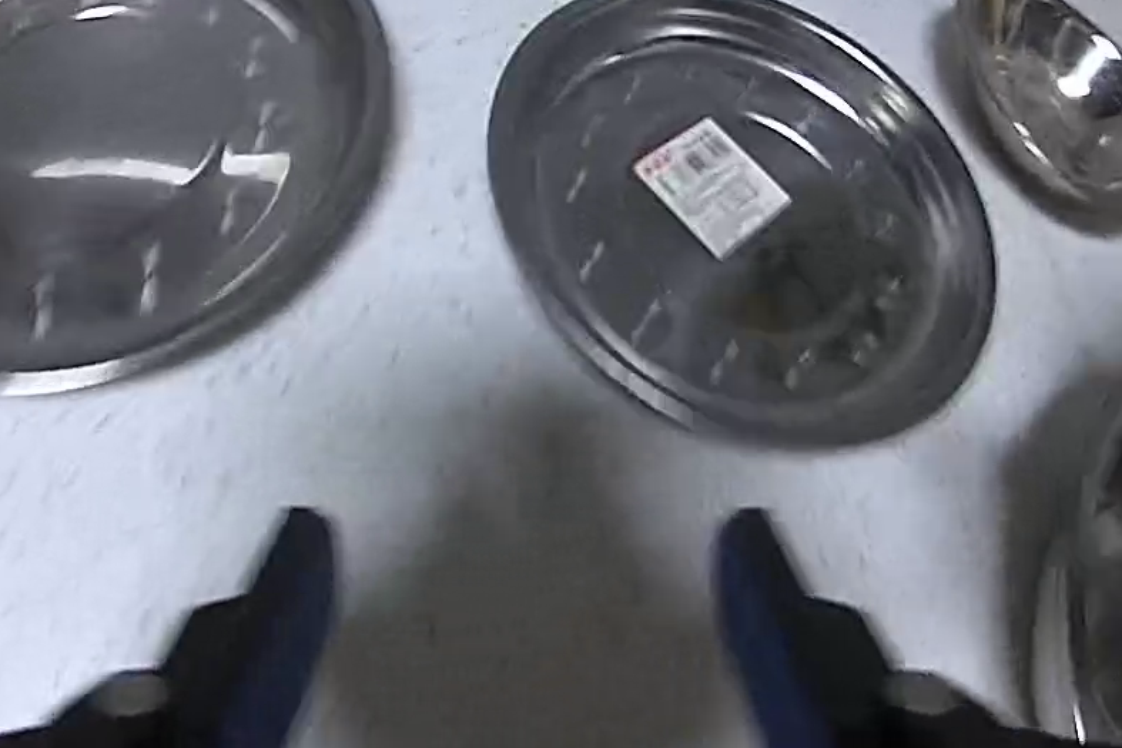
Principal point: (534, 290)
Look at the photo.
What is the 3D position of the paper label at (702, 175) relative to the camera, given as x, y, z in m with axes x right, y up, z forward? [0.052, 0.036, 0.264]
